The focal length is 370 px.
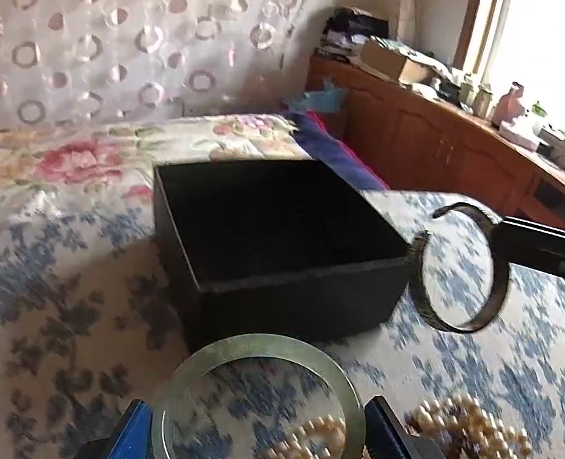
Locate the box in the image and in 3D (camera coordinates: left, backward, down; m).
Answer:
(303, 287), at (-0.009, -0.167, 0.026)

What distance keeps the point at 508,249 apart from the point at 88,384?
211 mm

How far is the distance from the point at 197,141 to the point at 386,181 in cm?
97.1

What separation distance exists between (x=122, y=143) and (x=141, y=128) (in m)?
0.118

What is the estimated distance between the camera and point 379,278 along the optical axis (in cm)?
19.0

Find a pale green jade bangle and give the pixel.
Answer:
[254, 344]

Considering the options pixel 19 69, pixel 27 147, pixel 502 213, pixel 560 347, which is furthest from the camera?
pixel 19 69

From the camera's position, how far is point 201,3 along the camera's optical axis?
169.0 centimetres

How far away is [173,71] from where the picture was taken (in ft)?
6.077

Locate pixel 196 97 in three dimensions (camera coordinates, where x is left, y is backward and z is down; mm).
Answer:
(466, -1989, -767)

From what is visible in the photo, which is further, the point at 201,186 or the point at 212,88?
the point at 212,88

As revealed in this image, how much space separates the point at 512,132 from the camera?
121.1 centimetres

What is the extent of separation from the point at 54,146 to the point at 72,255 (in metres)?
1.031

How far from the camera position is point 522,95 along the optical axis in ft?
4.280

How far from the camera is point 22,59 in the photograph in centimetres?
139.2

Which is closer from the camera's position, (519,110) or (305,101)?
(519,110)

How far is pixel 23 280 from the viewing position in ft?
0.669

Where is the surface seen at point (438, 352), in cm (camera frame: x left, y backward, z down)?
(-10.4, -22.0, 7.6)

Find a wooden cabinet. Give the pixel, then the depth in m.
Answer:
[442,139], 1.448 m

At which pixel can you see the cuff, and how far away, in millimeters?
(499, 284), 156 millimeters

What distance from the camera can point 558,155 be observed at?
127.8 cm
